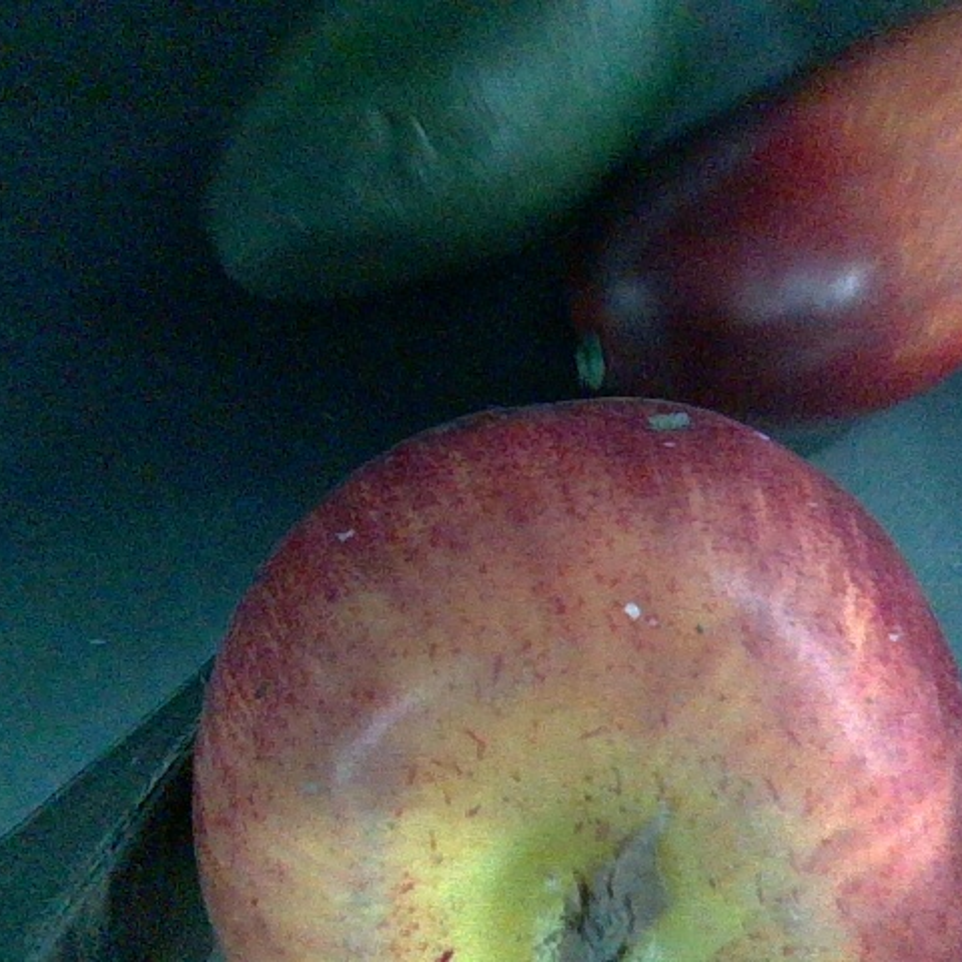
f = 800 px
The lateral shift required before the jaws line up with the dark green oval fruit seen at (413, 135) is 23 millimeters left.
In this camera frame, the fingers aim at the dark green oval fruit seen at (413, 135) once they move up.
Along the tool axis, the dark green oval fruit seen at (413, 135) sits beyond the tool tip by 62 millimeters.
